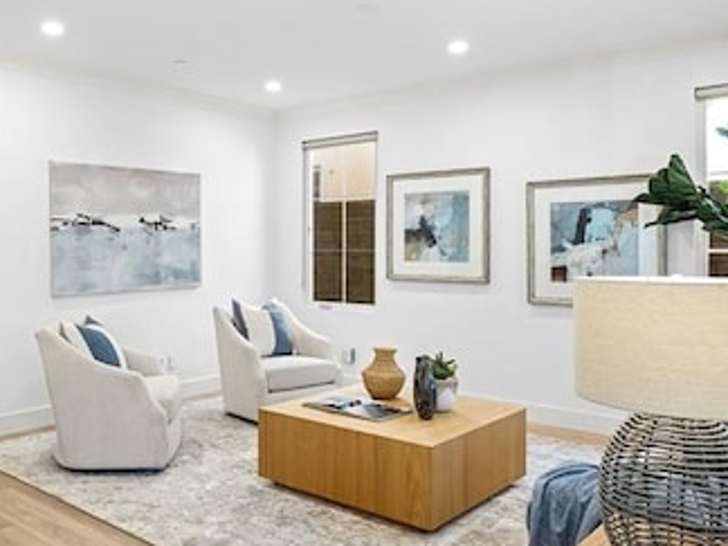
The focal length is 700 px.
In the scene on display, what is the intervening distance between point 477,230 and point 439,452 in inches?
113

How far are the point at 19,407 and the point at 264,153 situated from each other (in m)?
3.44

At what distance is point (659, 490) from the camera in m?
1.71

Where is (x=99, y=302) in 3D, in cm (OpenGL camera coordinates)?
(-210, -23, -530)

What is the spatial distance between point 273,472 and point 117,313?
7.63ft

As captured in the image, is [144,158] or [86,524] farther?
[144,158]

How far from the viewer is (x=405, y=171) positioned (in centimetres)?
628

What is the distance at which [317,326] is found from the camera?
6.87m

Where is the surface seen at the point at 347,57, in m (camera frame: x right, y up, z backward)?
(-0.15, 1.56, -5.14)

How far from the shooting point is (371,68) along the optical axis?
18.0 ft

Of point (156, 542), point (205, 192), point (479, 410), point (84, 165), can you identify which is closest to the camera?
point (156, 542)

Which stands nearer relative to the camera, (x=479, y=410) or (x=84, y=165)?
(x=479, y=410)

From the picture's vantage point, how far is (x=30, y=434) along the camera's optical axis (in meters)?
4.65

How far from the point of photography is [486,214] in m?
5.87

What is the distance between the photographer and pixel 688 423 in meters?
1.75

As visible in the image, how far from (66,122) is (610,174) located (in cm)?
399

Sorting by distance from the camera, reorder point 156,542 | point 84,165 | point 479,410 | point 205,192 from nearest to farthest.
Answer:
1. point 156,542
2. point 479,410
3. point 84,165
4. point 205,192

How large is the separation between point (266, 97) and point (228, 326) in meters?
2.39

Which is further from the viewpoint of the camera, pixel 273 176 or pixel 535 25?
pixel 273 176

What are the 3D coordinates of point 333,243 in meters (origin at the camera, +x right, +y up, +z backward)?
(-0.32, 0.28, -6.80)

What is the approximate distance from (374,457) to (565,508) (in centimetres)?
116

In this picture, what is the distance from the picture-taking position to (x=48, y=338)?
12.7 ft

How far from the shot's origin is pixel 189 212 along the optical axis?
6.07 m
